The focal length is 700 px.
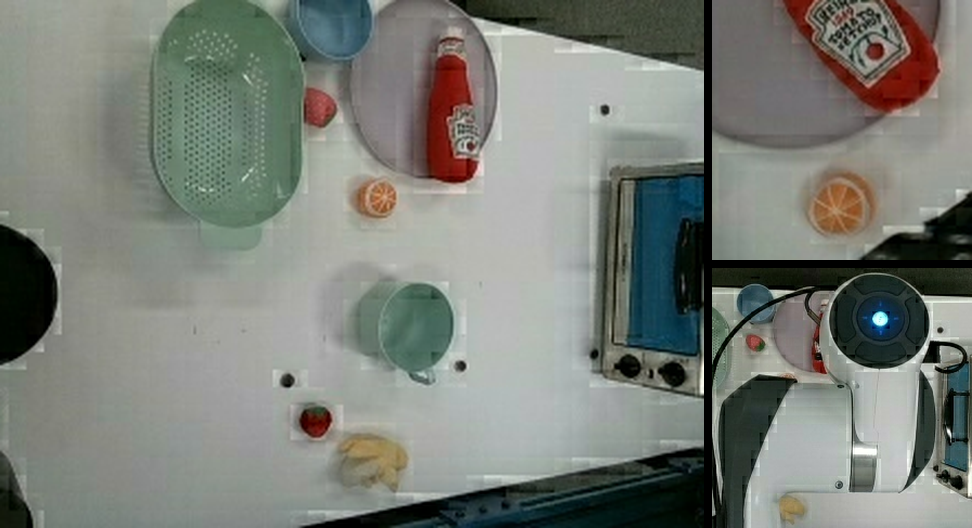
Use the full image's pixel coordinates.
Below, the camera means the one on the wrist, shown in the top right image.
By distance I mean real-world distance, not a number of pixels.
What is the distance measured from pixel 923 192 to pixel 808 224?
0.094 meters

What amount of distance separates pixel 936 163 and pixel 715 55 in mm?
196

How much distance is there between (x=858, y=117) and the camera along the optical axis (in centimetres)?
57.1

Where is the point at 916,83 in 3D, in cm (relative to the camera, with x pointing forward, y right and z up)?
(50.5, 5.3, 3.4)

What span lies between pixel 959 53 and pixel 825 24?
12.0cm

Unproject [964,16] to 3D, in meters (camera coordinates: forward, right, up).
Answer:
(0.562, 0.098, 0.092)

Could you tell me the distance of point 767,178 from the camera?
23.00 inches

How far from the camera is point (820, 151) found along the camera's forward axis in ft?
1.900

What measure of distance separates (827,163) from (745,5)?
0.142 meters

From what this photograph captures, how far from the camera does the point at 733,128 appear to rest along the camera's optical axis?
1.907 ft

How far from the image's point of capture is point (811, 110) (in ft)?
1.891

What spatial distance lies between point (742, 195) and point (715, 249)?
0.048 metres

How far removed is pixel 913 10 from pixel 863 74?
86 millimetres

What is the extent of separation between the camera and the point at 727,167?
0.588 metres

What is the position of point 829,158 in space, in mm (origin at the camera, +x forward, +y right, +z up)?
(578, -10, -23)

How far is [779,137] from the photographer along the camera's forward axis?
579mm

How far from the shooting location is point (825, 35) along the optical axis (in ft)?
1.673

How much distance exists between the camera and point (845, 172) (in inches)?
22.69
